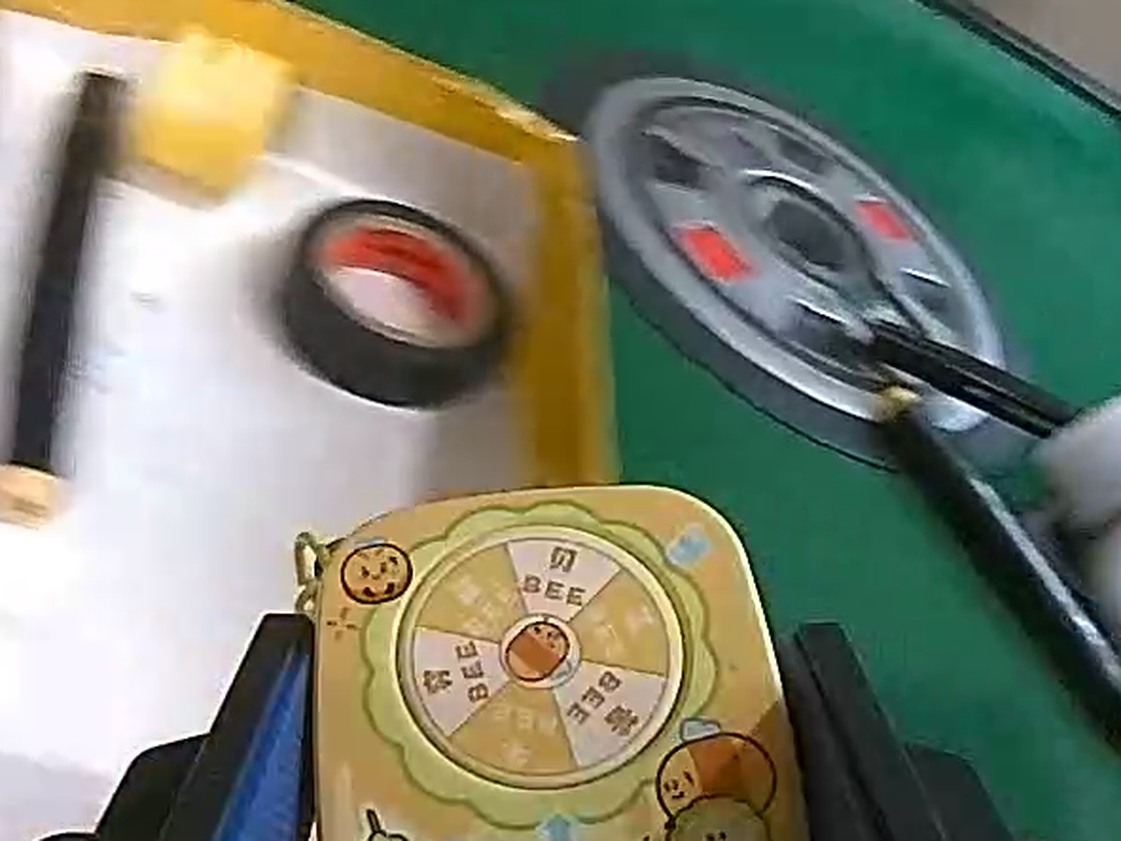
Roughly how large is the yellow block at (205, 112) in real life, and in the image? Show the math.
Real span ~ 4.2 cm
Opposite edges: (171, 187), (238, 42)
Span in the image = sqrt((238 - 171)**2 + (187 - 42)**2) = 160 px
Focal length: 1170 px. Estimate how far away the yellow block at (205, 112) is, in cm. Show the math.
Distance = focal length * real span / span in the image = 1170 * 4.2 / 160 = 30.7 cm
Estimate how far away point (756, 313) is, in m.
0.399
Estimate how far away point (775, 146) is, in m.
0.503
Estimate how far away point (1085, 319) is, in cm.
54.8
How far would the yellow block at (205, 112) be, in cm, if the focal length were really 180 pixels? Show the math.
Distance = focal length * real span / span in the image = 180 * 4.2 / 160 = 4.7 cm
